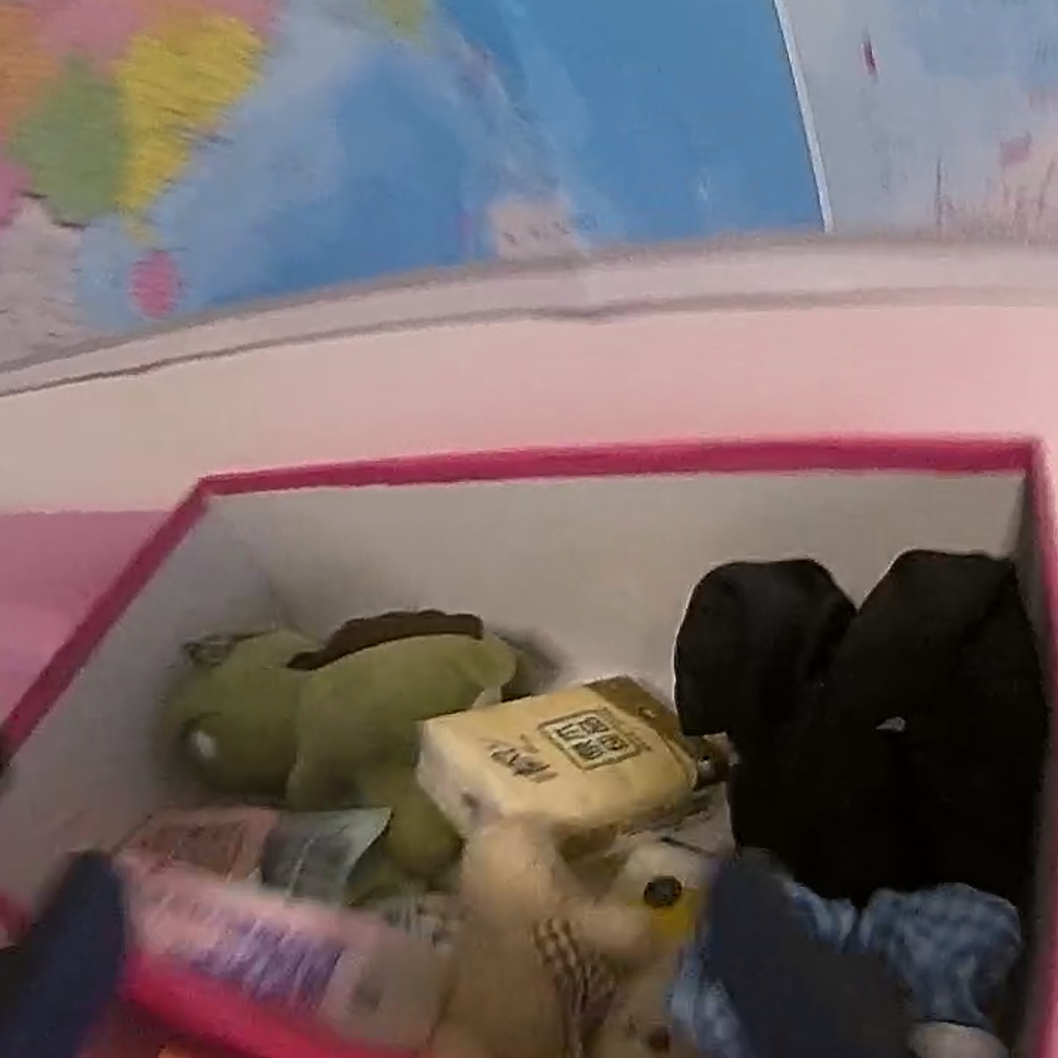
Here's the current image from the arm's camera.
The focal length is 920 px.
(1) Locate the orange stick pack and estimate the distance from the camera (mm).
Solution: This image doesn't seem to have an orange stick pack in it.
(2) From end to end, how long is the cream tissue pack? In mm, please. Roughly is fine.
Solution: The overall length of the cream tissue pack works out to 77 mm.
